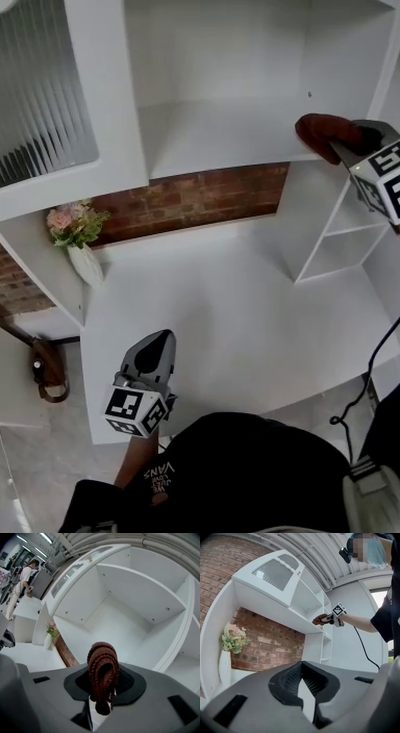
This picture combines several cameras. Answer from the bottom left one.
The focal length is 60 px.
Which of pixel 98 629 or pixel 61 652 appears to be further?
pixel 61 652

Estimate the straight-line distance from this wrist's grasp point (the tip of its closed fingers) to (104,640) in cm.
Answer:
27.3

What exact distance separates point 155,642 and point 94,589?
0.39 metres

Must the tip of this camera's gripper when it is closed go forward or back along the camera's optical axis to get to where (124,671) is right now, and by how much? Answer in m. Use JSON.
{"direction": "back", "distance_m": 0.047}

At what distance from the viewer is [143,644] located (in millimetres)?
246

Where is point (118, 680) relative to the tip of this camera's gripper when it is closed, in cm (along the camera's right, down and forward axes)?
(2.0, 1.4, -4.1)

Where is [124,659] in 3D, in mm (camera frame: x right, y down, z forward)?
(147, 163, 320)

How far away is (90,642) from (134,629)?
261mm

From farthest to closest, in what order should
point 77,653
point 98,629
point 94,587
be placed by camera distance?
point 98,629 → point 94,587 → point 77,653

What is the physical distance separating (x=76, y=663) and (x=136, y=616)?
2.196 ft

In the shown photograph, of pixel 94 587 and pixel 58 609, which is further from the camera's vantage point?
pixel 94 587

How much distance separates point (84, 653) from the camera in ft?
0.63

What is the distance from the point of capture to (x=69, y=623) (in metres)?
0.29

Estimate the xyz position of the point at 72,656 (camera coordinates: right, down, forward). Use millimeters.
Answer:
(-292, 242, 577)

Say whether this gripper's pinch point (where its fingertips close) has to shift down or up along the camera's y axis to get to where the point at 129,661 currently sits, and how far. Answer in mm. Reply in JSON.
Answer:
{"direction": "down", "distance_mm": 91}

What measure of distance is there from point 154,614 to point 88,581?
14.18 inches

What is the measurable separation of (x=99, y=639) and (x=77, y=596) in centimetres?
28.6

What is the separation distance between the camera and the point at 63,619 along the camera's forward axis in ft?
0.90

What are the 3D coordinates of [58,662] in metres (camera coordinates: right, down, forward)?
(-0.469, 0.333, 0.563)

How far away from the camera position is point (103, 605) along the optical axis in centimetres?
40.0

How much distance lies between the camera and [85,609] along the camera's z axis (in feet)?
1.16

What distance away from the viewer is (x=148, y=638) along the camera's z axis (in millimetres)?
233

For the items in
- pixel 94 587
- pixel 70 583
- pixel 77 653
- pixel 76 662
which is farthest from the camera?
pixel 76 662

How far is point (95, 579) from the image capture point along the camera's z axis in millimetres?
248

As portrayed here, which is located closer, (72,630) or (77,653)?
(77,653)

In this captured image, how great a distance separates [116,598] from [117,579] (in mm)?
155

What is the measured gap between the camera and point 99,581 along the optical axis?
272mm
